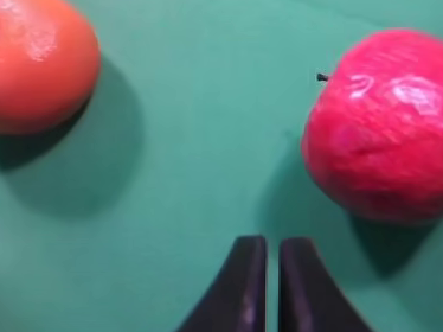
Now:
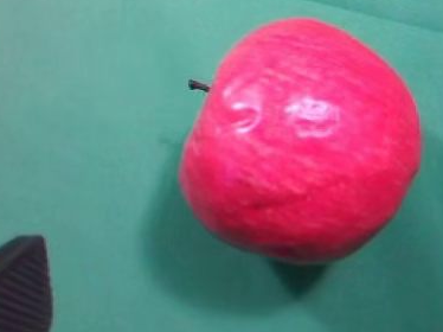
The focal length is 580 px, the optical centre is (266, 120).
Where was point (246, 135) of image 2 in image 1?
[360, 95]
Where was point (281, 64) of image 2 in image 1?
[392, 51]
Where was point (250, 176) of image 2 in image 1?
[359, 125]
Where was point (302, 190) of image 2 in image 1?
[399, 140]
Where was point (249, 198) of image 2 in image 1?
[356, 144]
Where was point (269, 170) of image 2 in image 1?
[374, 121]
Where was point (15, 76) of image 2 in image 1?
[184, 73]
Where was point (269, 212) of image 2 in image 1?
[370, 157]
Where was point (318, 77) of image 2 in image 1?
[420, 61]
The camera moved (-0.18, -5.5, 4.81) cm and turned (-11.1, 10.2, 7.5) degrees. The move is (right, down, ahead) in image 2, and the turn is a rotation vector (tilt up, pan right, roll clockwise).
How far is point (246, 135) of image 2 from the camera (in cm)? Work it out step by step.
In image 1: (360, 95)
Lens distortion: small
With the camera's turn undone = (360, 95) rotated by (11.1, -10.2, -7.5) degrees = (246, -25)
Shift in y = -25 - 135 = -160 px
Pixels from centre = -25 - 120 = -145 px
Depth = (focal length * move down - pixels from centre * move ahead) / shift = (580 * (-5.5) - (-145) * 4.81) / (-160) = (-3190 - (-697.45)) / (-160) = -2492.55 / (-160) = 15.6 cm
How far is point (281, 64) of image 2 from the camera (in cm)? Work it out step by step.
In image 1: (392, 51)
Lens distortion: small
With the camera's turn undone = (392, 51) rotated by (11.1, -10.2, -7.5) degrees = (272, -74)
Shift in y = -74 - 64 = -138 px
Pixels from centre = -74 - 120 = -194 px
Depth = (focal length * move down - pixels from centre * move ahead) / shift = (580 * (-5.5) - (-194) * 4.81) / (-138) = (-3190 - (-933.14)) / (-138) = -2256.86 / (-138) = 16.4 cm
